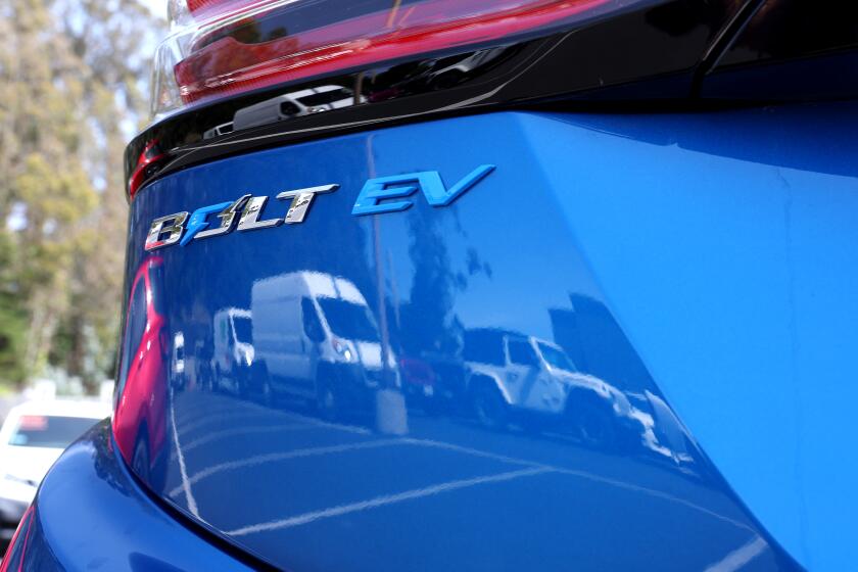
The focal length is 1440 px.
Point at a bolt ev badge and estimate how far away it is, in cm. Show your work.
Location: (301, 204)
Edges: (148, 235), (491, 171)
Size in pixels = sqrt((491 - 148)^2 + (235 - 171)^2) = 349 px
Real size: about 24.0 cm
Distance from the camera = focal length * real size / size in pixels = 1440 * 24.0 / 349 = 99.0 cm
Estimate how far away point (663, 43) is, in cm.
89.0
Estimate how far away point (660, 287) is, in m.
0.877
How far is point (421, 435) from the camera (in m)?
0.916
